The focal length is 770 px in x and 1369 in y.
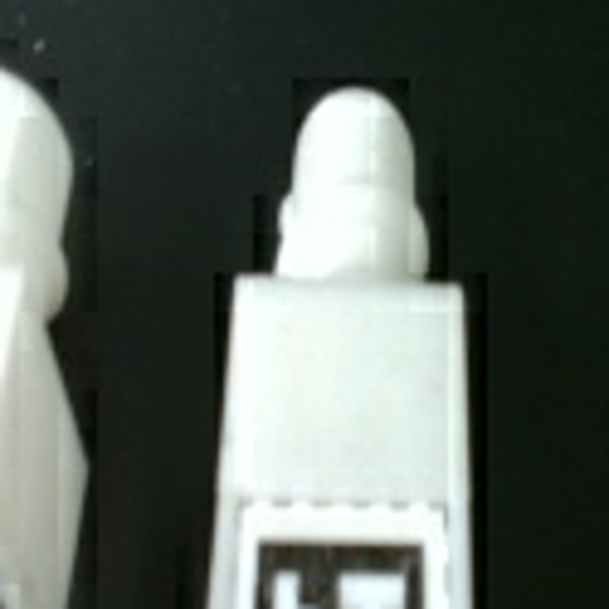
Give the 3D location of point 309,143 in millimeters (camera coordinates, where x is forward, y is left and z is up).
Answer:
(122, -1, 14)

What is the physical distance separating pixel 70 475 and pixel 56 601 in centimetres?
1.1

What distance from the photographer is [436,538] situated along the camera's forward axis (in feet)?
0.300

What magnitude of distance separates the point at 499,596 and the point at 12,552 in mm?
71

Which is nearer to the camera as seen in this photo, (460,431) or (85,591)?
(460,431)

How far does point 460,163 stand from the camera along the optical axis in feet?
0.494

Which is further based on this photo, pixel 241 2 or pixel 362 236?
pixel 241 2

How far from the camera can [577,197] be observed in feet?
0.481

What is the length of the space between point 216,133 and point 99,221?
0.024 m

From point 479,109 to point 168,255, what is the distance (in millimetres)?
64

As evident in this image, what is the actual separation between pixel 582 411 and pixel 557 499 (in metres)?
0.011

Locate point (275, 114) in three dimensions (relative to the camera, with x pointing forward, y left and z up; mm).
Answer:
(156, 6, 21)

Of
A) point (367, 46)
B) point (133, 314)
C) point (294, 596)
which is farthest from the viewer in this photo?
point (367, 46)

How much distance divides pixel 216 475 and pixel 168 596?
1.4 centimetres

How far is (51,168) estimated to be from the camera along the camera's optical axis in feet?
0.421

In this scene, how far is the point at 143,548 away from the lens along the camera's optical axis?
125mm

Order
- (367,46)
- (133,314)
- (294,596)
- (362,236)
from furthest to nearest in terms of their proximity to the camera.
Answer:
(367,46) > (133,314) > (362,236) > (294,596)

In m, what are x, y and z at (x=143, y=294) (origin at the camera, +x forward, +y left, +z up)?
(0.142, 0.029, 0.001)

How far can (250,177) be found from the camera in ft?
0.495

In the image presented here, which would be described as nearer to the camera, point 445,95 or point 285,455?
point 285,455

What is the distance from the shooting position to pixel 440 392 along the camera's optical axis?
0.098 m

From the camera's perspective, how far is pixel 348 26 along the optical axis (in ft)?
0.539

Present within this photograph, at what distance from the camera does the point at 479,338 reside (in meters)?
0.136
